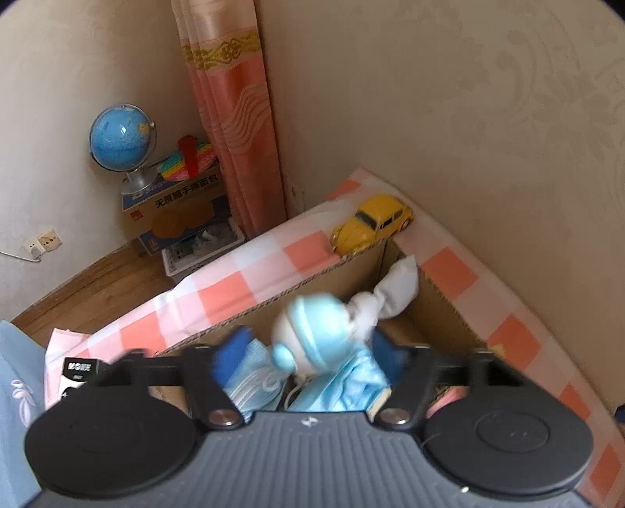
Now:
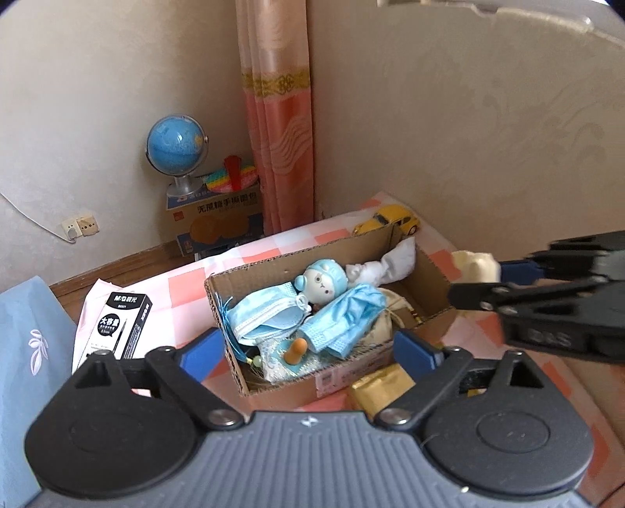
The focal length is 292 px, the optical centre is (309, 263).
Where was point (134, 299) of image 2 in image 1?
[88, 367]
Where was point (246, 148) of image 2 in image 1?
[199, 127]
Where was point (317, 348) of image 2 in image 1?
hidden
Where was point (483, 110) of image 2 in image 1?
[497, 71]
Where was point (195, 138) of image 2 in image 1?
[140, 127]
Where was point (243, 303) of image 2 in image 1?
hidden
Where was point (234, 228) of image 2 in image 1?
[198, 216]
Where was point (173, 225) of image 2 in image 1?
[133, 225]
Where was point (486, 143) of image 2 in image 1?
[501, 116]
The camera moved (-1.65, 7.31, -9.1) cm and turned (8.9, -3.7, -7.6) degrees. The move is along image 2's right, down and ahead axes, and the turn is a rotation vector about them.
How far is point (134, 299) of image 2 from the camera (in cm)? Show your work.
In image 1: (88, 367)
Lens distortion: too large to triangulate
Depth by eye ~ 33.0 cm
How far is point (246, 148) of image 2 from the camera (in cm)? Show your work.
In image 1: (199, 127)
Lens distortion: too large to triangulate
Depth by eye ~ 109.6 cm
